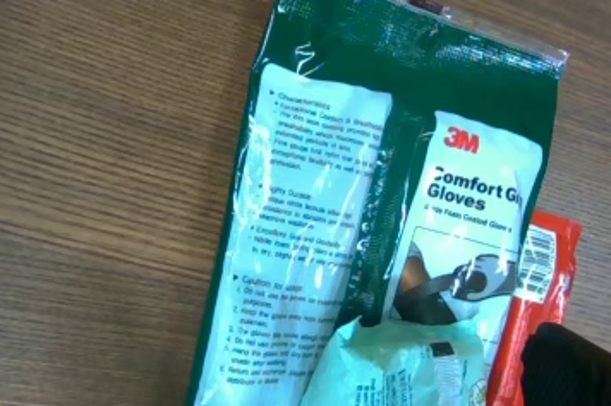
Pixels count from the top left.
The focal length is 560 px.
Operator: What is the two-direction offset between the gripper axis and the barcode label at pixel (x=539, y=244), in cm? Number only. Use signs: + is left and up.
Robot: (-13.1, -6.4)
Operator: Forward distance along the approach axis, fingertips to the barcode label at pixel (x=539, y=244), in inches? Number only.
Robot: 5.1
